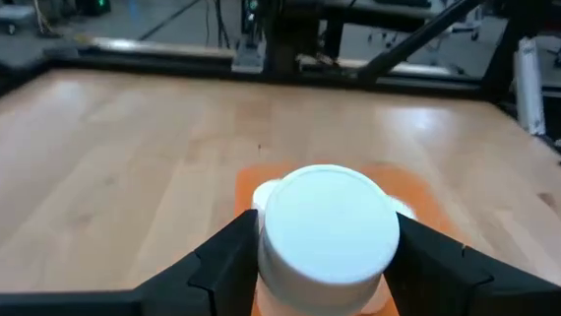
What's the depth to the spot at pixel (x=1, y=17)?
about 318.5 centimetres

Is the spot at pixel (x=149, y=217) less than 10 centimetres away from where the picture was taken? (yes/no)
no

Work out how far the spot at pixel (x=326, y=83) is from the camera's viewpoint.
about 51.9 centimetres

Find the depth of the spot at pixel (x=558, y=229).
about 28.3 centimetres

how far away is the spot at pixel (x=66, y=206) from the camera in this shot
about 25.8 centimetres

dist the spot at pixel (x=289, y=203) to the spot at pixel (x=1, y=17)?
about 438.1 centimetres

